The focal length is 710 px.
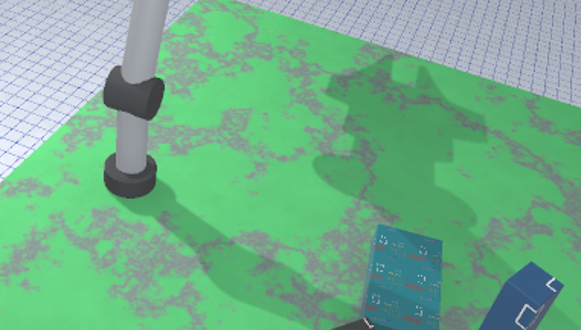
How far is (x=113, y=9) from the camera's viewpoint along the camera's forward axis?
2.69 metres

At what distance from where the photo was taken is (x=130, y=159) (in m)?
0.93

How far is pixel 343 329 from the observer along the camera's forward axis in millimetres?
793

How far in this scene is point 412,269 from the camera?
2.938 ft

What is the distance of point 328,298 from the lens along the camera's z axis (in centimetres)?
88.4

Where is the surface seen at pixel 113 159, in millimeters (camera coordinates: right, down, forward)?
(-242, -7, 957)

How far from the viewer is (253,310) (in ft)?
2.78

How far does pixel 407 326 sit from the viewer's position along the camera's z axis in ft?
2.70

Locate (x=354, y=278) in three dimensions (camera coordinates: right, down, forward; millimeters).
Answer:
(81, 146, 919)

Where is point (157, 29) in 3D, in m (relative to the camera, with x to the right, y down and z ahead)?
(-0.159, -0.162, 0.843)

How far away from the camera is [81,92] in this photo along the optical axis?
224.6cm

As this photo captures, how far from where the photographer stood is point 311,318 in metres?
0.85
